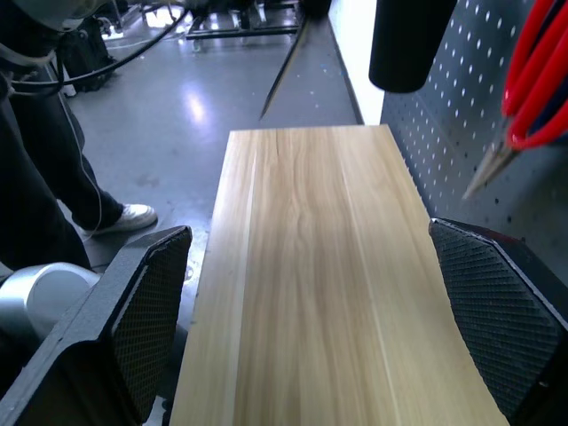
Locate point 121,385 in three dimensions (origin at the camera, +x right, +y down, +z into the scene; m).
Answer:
(-0.029, 0.031, 0.063)

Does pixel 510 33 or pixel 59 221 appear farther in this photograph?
pixel 59 221

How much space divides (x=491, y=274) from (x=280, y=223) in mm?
391

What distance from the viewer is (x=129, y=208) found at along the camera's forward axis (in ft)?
4.69

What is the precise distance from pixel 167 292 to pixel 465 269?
0.07m

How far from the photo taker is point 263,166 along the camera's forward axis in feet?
1.83

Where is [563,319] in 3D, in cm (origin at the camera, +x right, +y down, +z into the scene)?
(4.8, 1.8, 5.8)

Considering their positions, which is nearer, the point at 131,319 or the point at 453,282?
the point at 131,319

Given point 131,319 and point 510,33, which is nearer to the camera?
point 131,319

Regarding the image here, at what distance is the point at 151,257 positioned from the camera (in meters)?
0.07

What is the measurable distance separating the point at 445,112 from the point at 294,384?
13.78 inches

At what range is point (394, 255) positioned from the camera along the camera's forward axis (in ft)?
1.36

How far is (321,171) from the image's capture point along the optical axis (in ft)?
1.78

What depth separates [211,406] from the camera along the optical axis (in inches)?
11.88

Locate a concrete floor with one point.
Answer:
[178,106]

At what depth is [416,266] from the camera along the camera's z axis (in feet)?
1.32

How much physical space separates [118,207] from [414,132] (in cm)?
121.0

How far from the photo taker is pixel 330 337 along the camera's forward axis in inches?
13.48
